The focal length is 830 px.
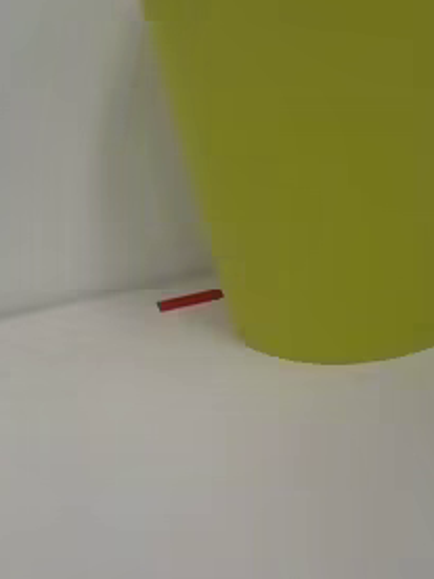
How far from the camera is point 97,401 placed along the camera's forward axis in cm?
47.4

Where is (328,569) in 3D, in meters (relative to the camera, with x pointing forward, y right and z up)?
(0.312, 0.044, -0.110)

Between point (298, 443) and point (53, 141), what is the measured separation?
283 mm

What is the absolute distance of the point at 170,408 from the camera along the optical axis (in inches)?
17.86

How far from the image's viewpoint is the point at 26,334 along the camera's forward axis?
58.2cm

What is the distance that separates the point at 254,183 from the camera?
0.43m

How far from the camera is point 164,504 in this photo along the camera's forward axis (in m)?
0.37

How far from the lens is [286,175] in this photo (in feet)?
1.38

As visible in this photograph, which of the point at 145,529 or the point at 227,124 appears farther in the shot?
the point at 227,124

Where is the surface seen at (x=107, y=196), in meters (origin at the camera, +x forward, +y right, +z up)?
(0.589, -0.075, 0.062)

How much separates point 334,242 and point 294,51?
0.10m

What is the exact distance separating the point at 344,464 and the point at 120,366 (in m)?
0.18

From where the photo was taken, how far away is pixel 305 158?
41.5 cm

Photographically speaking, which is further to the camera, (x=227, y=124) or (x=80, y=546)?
(x=227, y=124)

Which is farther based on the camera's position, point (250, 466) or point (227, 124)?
point (227, 124)

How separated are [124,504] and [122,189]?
10.62 inches

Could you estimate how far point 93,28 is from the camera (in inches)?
21.55

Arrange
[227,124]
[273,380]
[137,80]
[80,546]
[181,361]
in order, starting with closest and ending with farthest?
[80,546]
[227,124]
[273,380]
[181,361]
[137,80]

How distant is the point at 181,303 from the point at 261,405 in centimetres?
16.1

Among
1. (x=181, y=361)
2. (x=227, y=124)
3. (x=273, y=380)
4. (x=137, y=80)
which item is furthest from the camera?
(x=137, y=80)

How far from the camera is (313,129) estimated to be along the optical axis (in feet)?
1.33

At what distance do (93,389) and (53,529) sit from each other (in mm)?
130

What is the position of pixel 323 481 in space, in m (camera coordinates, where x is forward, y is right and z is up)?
(0.367, 0.049, -0.087)
